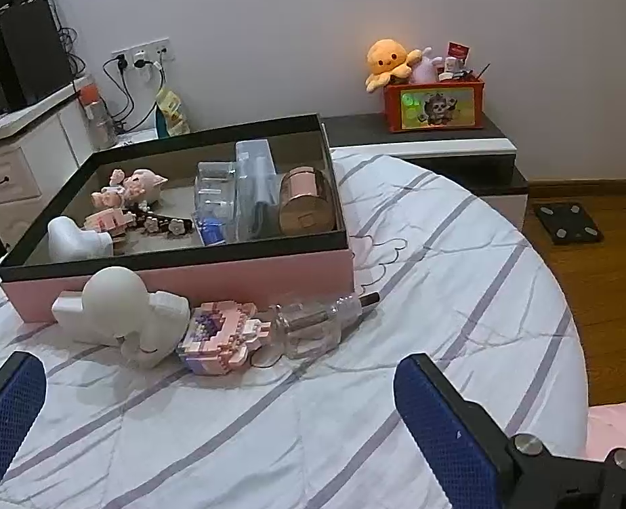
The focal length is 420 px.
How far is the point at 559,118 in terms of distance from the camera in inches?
56.14

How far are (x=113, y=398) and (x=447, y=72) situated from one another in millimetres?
1388

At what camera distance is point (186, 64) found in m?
1.361

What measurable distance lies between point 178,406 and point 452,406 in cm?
18.9

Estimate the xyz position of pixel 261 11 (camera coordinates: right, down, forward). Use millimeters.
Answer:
(-137, -824, 1251)

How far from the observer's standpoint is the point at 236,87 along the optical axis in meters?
1.416

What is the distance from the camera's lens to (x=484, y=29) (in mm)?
1258

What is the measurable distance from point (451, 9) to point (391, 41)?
303 millimetres

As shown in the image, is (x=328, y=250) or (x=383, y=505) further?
(x=328, y=250)

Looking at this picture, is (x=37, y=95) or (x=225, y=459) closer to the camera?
(x=225, y=459)

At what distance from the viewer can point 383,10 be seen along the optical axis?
49.01 inches

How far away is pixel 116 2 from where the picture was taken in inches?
47.14

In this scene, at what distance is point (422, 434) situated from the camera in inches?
3.86

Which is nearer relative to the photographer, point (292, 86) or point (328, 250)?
point (328, 250)

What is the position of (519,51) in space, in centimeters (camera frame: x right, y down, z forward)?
(81.2, -71.9, 129.1)

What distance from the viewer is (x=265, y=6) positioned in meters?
1.241

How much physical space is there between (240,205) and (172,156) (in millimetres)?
173

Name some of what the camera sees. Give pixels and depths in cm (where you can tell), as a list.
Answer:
- clear bottle [314,327]
- table [259,486]: 18.7 cm
